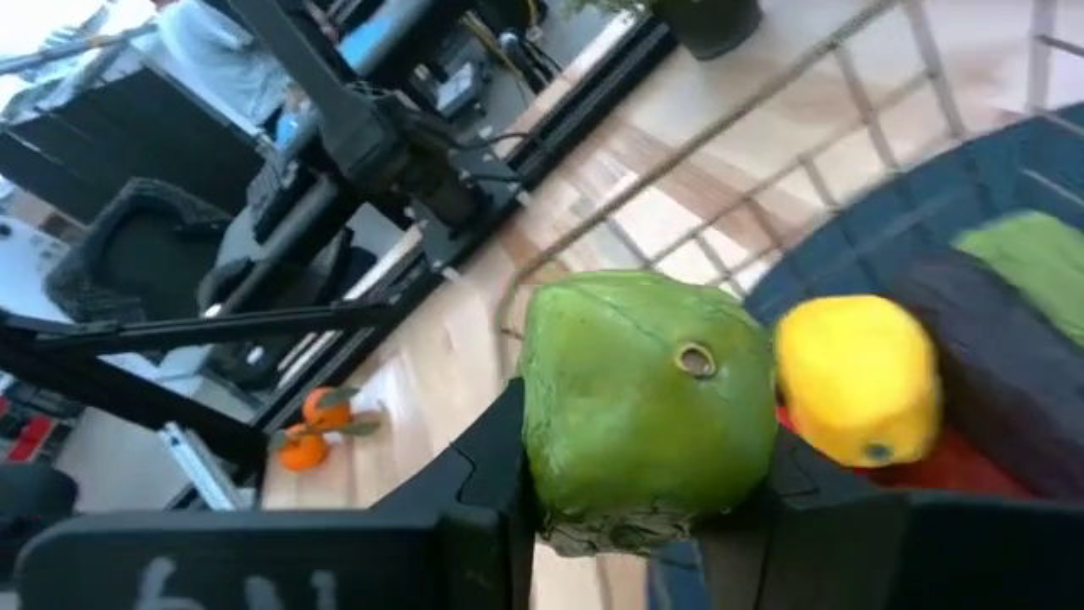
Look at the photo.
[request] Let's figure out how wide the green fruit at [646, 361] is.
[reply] 3.3 centimeters
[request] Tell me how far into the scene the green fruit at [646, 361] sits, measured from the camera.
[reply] 6.9 centimeters
